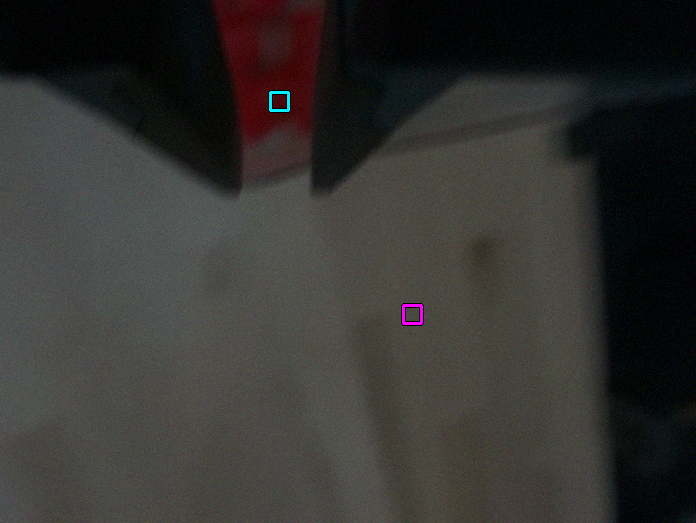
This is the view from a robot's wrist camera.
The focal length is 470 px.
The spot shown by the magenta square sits 32.8 centimetres from the camera.
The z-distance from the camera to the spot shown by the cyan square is 24.6 centimetres.
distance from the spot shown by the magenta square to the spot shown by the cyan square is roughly 16.7 centimetres
